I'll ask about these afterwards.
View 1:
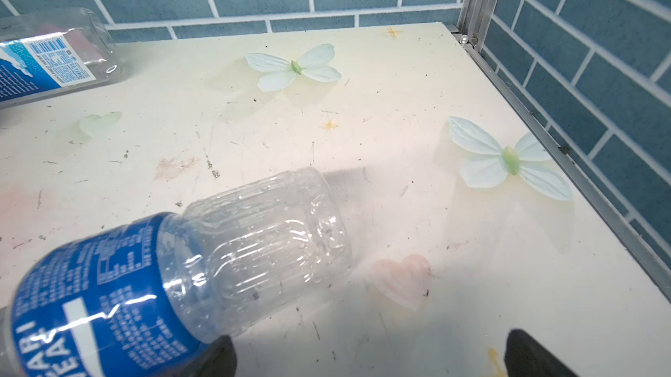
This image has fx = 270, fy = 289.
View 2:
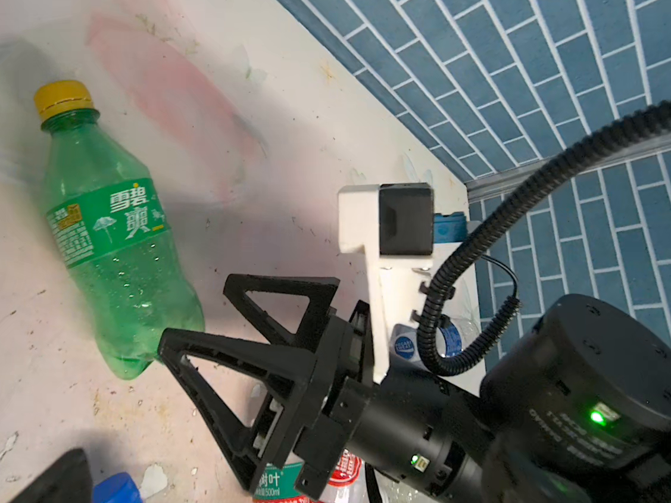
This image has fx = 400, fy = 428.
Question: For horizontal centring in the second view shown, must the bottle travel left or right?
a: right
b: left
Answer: a

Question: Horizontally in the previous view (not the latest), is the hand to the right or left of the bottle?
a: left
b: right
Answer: b

